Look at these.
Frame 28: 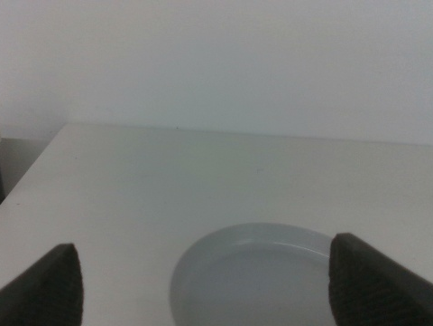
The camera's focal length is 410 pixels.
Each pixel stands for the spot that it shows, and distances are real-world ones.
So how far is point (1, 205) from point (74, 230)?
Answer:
94 millimeters
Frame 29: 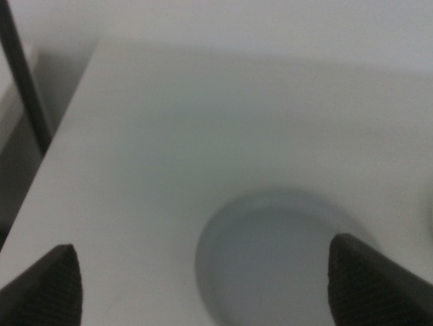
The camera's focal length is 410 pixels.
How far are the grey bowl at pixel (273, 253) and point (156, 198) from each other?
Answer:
135 millimeters
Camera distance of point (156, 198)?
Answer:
437 millimeters
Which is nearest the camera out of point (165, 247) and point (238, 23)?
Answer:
point (165, 247)
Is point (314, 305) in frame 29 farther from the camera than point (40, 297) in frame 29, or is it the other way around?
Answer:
point (314, 305) in frame 29
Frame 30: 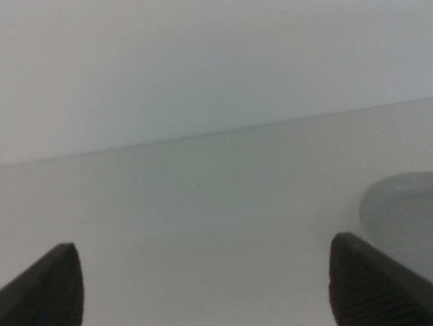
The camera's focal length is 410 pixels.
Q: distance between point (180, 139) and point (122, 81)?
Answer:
128 millimeters
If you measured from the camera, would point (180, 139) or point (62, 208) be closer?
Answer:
point (62, 208)
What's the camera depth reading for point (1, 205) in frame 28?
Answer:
421 millimeters
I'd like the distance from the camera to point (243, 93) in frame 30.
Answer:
615 millimeters
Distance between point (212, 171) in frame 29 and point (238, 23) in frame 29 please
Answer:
234 millimeters
